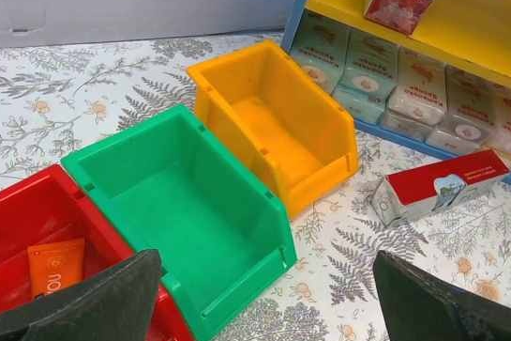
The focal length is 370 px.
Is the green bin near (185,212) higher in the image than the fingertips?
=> Yes.
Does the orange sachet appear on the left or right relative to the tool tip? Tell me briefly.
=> Looks like left.
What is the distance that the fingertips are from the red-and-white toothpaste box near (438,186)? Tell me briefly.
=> roughly 34.3 cm
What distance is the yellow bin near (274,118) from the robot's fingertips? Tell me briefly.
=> Close to 35.0 cm.
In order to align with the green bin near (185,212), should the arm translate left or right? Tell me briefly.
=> Going by the photo, left.
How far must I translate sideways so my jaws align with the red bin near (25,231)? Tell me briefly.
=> That's 20.1 cm left.
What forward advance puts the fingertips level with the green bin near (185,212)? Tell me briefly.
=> That'd be 16.0 cm.
